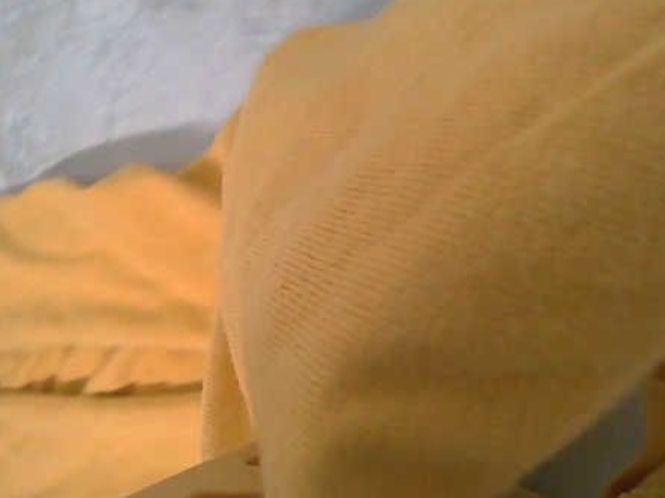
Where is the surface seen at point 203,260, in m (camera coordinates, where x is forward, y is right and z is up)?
(0.255, -0.056, -0.005)

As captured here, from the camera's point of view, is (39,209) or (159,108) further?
(39,209)

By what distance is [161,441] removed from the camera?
297mm

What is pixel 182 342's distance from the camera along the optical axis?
0.27 meters

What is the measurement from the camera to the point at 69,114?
0.30 metres

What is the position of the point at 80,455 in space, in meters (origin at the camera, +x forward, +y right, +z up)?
(0.329, -0.141, -0.115)

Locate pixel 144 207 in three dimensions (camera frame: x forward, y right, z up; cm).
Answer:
(26.4, -8.4, 1.9)

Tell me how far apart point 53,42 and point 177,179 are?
115 millimetres

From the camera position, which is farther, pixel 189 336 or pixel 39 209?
pixel 39 209

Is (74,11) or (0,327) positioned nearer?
(74,11)

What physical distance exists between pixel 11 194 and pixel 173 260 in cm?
13.3

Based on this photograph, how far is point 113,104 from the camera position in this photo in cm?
28.4

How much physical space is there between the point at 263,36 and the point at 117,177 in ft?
0.31

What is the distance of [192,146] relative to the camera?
0.27 m

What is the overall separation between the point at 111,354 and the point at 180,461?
0.07 meters

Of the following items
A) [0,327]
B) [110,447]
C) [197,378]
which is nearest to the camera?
[197,378]

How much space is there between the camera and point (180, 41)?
0.26 meters

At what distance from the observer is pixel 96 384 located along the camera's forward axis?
311 mm

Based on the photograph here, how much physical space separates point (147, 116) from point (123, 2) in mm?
54

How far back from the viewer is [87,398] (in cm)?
31.7

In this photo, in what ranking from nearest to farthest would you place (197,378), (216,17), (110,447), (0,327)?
(216,17), (197,378), (110,447), (0,327)

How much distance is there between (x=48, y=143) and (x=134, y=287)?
97mm

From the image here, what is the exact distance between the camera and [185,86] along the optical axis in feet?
0.86
